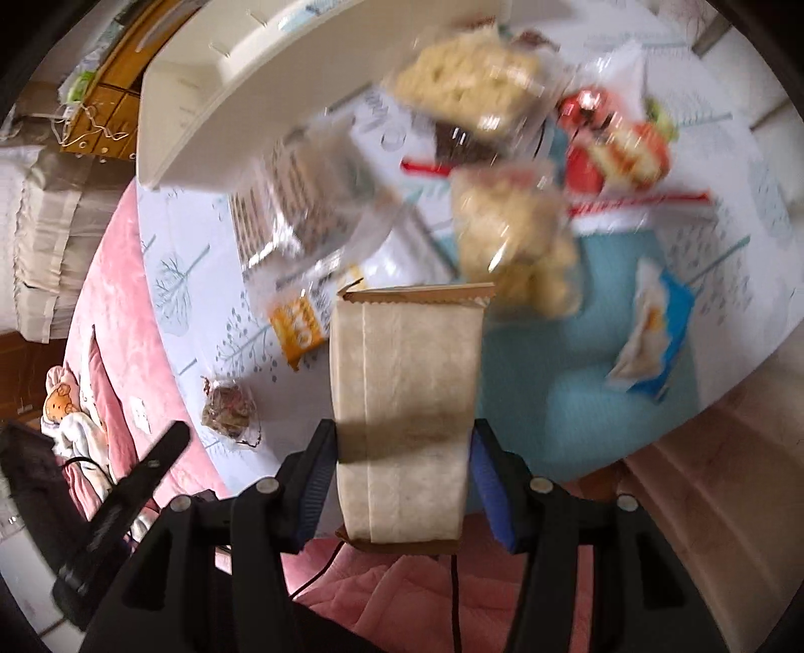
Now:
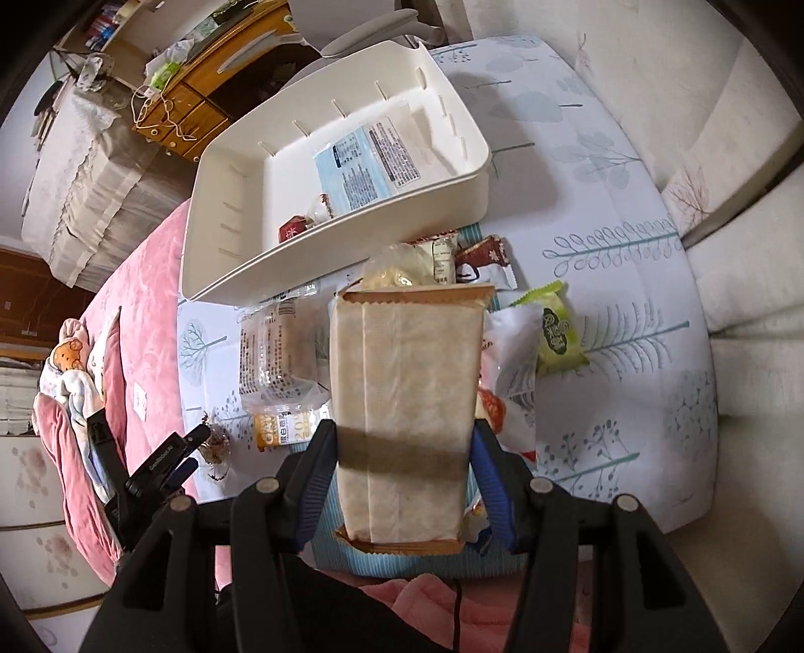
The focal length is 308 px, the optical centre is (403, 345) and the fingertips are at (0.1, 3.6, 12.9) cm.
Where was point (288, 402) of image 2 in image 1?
[322, 256]
